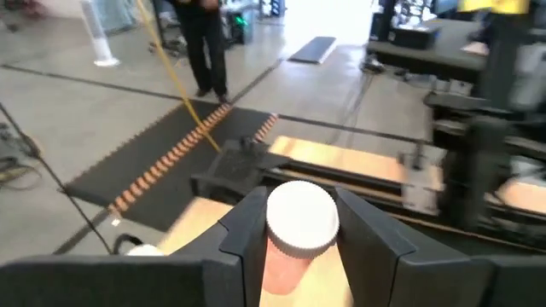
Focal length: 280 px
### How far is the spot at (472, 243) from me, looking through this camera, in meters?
~0.46m.

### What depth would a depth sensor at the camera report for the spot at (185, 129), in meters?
~2.35m.

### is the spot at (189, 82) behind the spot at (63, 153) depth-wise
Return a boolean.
True

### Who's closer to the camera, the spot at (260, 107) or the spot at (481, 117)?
The spot at (481, 117).

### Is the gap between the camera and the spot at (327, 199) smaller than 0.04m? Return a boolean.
False

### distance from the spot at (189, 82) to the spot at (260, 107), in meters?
~1.04m.

